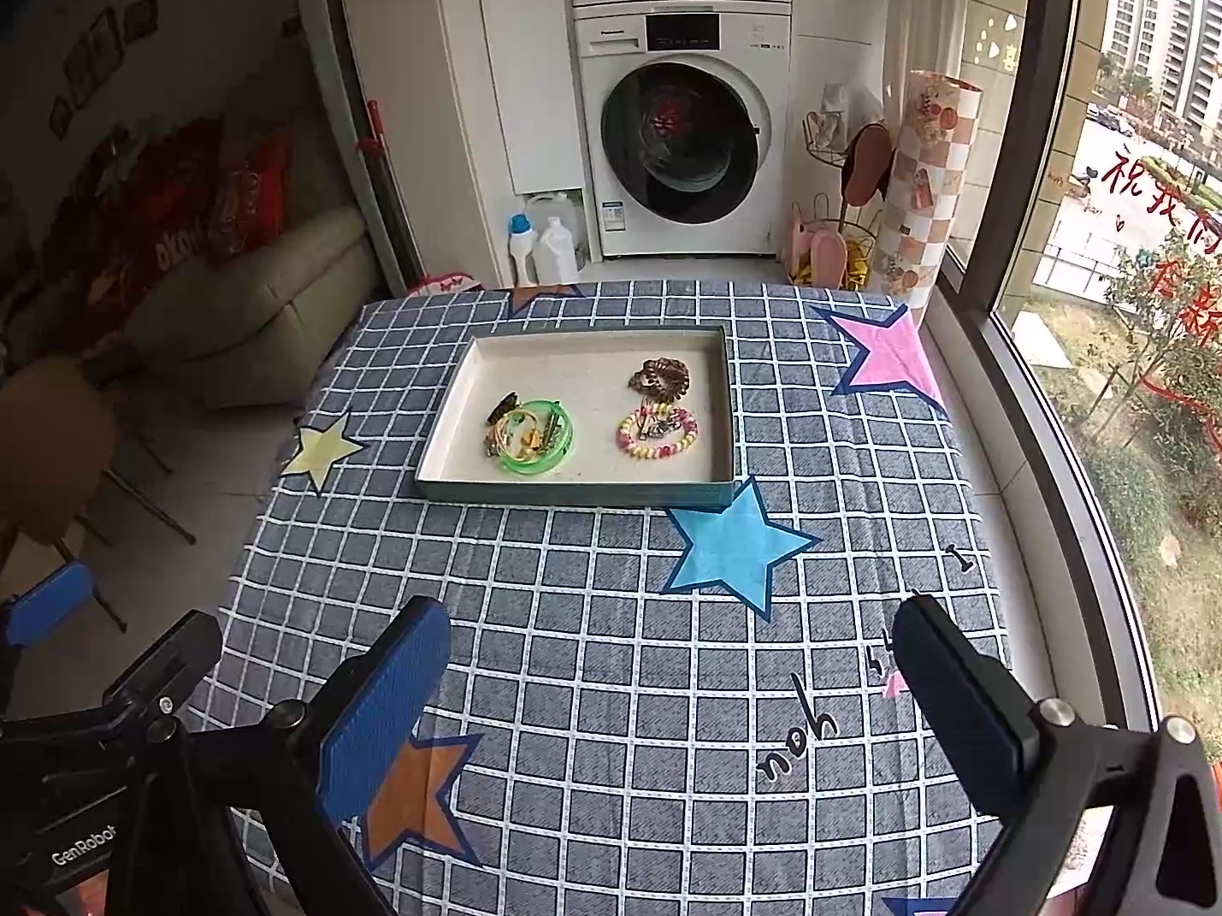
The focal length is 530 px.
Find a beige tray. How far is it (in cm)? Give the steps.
Position in the image: (581, 371)
Opposite edges: (436, 417), (732, 417)
Apparent span = 732 - 436 = 296 px
Physical span ≈ 30.2 cm
Depth = focal length · physical span / apparent span = 530 · 30.2 / 296 = 54.1 cm
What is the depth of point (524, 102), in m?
1.257
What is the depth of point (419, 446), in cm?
51.3
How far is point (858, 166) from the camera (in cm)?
113.0
